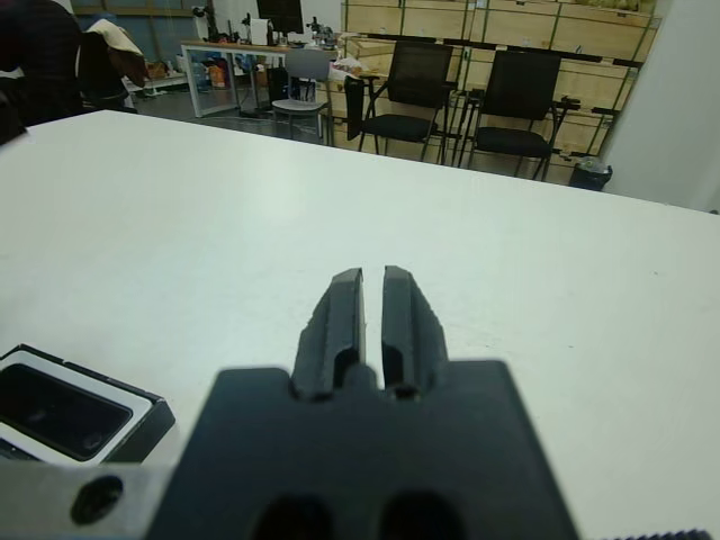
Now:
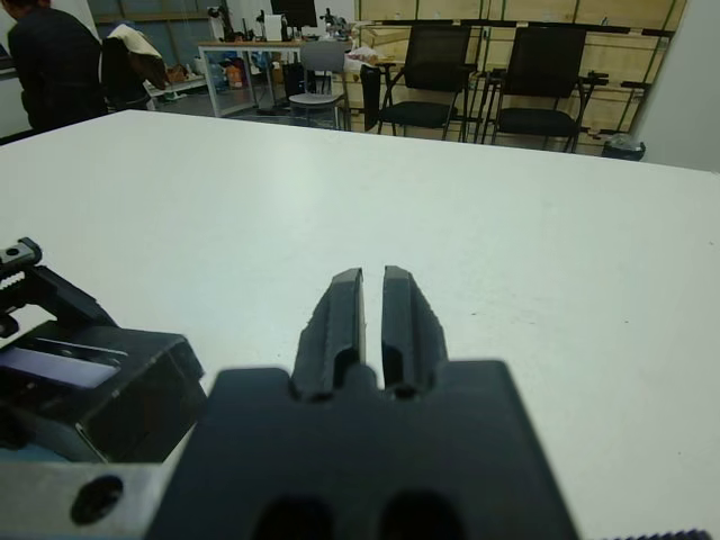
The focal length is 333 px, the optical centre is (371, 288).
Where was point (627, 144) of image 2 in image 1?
[595, 167]
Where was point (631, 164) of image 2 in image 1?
[597, 195]
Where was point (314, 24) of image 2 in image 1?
[300, 31]
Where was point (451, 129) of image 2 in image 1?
[431, 144]
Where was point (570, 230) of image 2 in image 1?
[536, 255]
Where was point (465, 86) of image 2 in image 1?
[445, 103]
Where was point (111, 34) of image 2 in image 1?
[91, 28]
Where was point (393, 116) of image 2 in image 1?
[375, 128]
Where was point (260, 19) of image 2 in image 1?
[246, 22]
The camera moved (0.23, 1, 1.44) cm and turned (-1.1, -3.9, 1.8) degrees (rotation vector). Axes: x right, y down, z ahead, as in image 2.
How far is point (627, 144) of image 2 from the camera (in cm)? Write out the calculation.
Match in image 1: (595, 167)
Lens distortion: small
Corrected for the turn = (595, 167) rotated by (1.1, 3.9, -1.8) degrees = (627, 146)
Parallax in y = 146 − 144 = 2 px, too small to triangulate
Depth by eye ≈ 200.8 cm
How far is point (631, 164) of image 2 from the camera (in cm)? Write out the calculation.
Match in image 1: (597, 195)
Lens distortion: small
Corrected for the turn = (597, 195) rotated by (1.1, 3.9, -1.8) degrees = (630, 175)
Parallax in y = 175 − 164 = 11 px
Pixels from centre = 175 − 288 = -113 px
Depth = (focal length × move down − pixels from centre × move ahead) ÷ parallax = (333 × 1 − (-113) × 1.44) ÷ 11 = (333 − (-162.72)) ÷ 11 = 495.72 ÷ 11 = 45.1 cm
